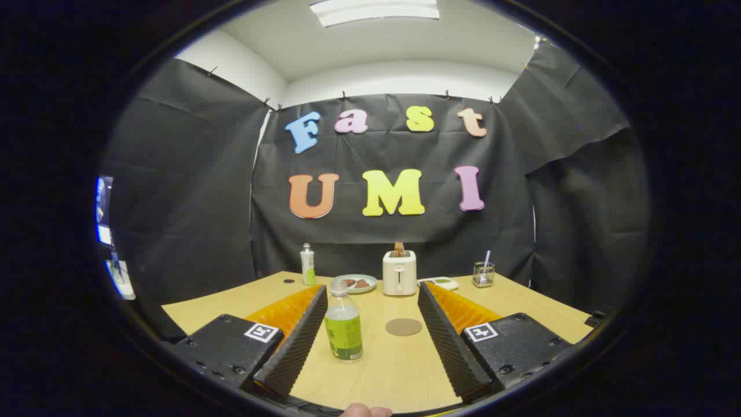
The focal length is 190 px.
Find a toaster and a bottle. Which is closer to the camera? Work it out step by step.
Toaster: pixel (399, 272), depth: about 62.3 cm
Bottle: pixel (343, 321), depth: about 23.6 cm
Comparison: 23.6 < 62.3
Answer: bottle
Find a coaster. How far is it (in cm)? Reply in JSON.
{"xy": [403, 326], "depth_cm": 38.3}
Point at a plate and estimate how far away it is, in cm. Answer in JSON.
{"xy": [370, 286], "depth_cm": 67.5}
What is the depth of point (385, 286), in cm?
63.8
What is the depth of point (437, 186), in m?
0.968
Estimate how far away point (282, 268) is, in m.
0.942
